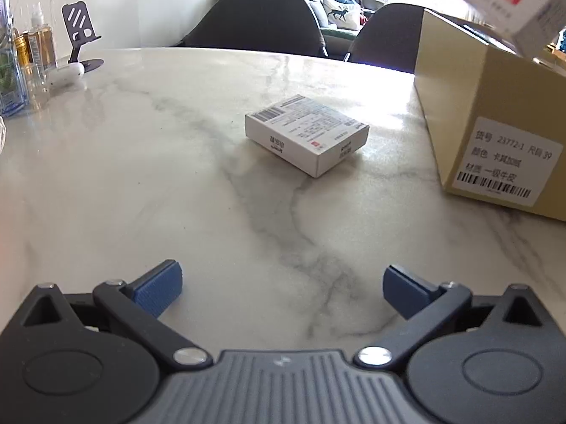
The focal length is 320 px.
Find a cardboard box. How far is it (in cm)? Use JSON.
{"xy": [298, 128], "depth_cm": 24.4}
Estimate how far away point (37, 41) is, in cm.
34.3
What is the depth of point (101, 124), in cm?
28.6
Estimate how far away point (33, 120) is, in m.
0.296
